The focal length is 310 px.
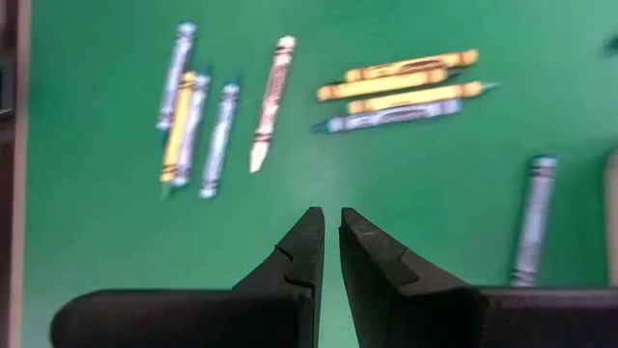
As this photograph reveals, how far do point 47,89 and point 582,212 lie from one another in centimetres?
38.2

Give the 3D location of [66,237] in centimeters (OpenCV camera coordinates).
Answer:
(-18.0, 5.0, 23.2)

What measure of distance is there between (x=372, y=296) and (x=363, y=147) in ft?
0.453

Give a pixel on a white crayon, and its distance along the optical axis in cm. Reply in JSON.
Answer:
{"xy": [270, 101], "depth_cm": 20.8}

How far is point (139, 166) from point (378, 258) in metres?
0.210

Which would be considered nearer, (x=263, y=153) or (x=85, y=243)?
(x=263, y=153)

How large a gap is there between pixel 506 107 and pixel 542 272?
0.098 meters

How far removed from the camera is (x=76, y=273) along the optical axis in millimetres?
228

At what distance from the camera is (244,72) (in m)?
0.220

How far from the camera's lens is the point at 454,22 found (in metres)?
0.199

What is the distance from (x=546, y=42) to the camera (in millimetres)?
189

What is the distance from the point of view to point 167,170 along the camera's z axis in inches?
8.47

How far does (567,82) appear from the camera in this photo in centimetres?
18.5

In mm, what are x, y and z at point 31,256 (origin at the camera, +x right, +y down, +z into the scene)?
(-210, 65, 236)

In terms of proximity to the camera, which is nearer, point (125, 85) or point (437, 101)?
point (437, 101)

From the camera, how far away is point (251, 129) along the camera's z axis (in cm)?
21.5

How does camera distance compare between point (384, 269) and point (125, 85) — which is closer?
point (384, 269)

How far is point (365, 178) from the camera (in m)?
0.199
